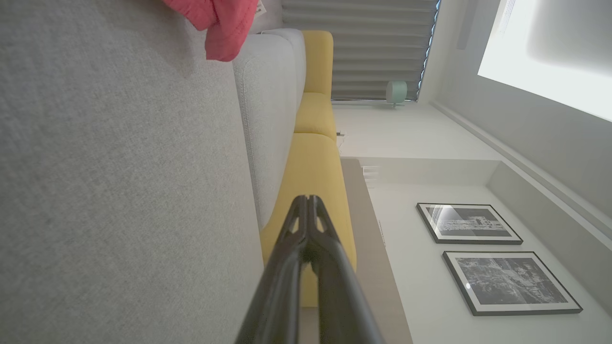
the surface at (160, 121) distance from viewpoint	18.2 centimetres.
estimated depth of the surface at (206, 96)	25.7 centimetres.
camera proximity the surface at (386, 128) vs the surface at (94, 114)	The surface at (94, 114).
depth reading for the surface at (192, 70)	22.8 centimetres.
depth at the surface at (521, 296)	124.7 centimetres.
the surface at (206, 96) to the surface at (192, 70) dist	3.3 centimetres.
the surface at (369, 243) distance from viewpoint	127.0 centimetres.
